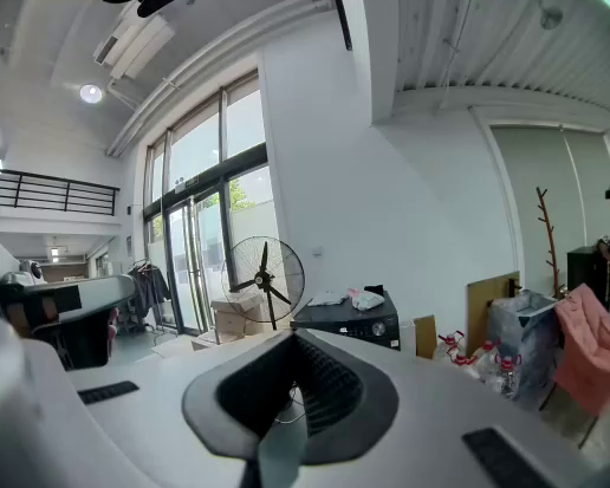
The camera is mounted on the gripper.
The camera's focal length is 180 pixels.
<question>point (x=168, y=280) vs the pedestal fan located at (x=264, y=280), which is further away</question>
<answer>Point (x=168, y=280)</answer>
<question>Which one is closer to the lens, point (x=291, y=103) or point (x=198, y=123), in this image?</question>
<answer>Point (x=291, y=103)</answer>
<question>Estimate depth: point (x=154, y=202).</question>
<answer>3.83 m</answer>
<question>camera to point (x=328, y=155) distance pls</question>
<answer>1.99 m</answer>
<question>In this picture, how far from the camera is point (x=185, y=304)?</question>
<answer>3.48 m</answer>
